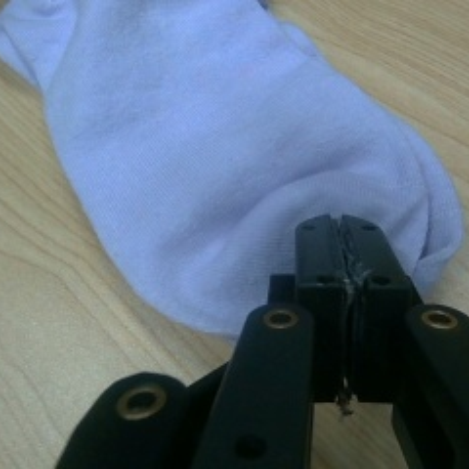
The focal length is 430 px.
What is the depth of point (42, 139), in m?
0.139
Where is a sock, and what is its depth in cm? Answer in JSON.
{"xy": [221, 141], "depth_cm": 10.6}
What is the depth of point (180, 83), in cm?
12.1
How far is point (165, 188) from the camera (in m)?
0.099
